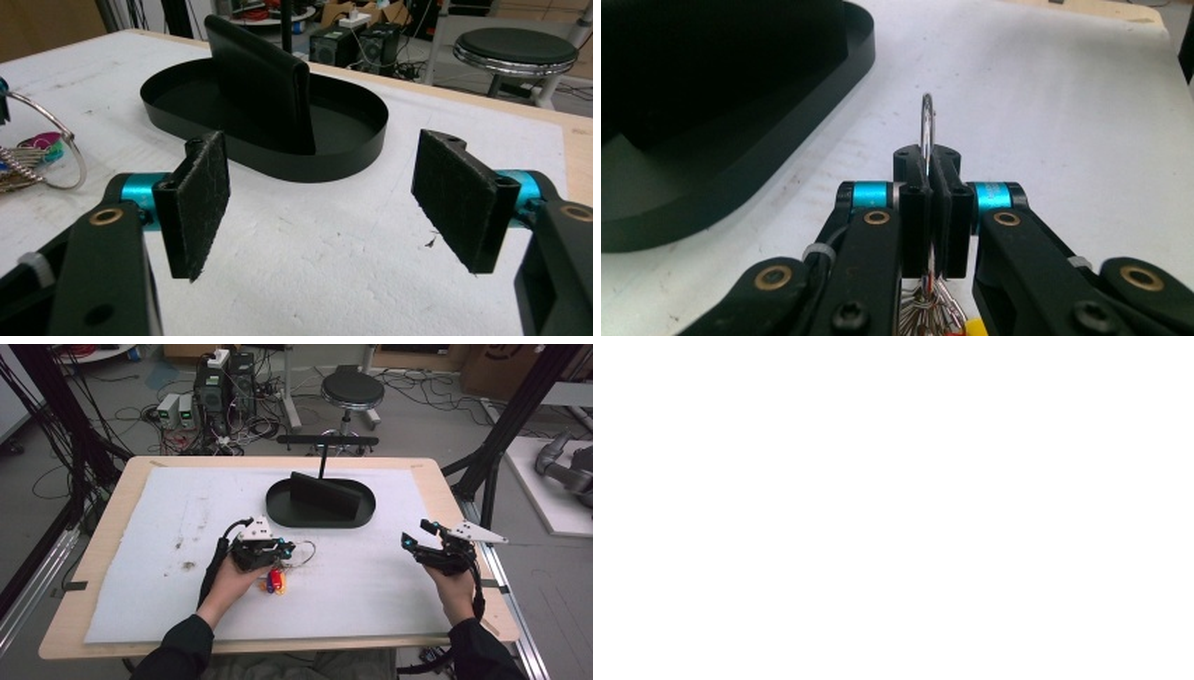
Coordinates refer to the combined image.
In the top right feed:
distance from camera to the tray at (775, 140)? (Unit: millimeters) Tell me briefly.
About 191 millimeters from the camera.
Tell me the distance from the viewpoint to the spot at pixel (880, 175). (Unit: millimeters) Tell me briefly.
198 millimeters from the camera.
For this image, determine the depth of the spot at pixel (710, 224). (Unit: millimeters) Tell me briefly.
The depth is 173 millimeters.
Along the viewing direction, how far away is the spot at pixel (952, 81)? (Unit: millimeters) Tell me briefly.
It's 272 millimeters away.
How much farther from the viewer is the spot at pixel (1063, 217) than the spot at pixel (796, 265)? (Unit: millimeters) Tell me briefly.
The gap is 116 millimeters.
